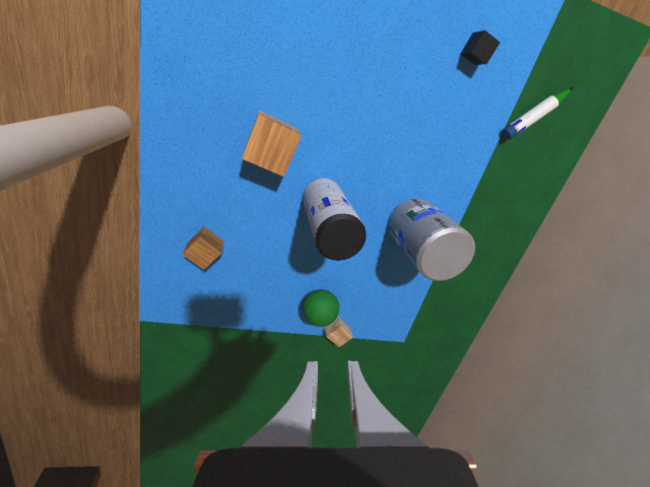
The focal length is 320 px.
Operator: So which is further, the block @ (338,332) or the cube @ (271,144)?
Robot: The block.
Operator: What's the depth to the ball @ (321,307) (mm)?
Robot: 463 mm.
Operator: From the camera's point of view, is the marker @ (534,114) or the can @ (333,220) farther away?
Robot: The marker.
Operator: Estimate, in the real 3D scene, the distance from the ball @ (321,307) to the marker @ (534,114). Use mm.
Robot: 385 mm.
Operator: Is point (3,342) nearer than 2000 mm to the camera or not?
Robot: Yes.
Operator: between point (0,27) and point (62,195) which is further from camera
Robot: Point (62,195).
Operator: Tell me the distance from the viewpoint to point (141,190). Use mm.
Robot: 396 mm.
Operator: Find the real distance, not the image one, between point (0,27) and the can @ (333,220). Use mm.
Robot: 1059 mm.
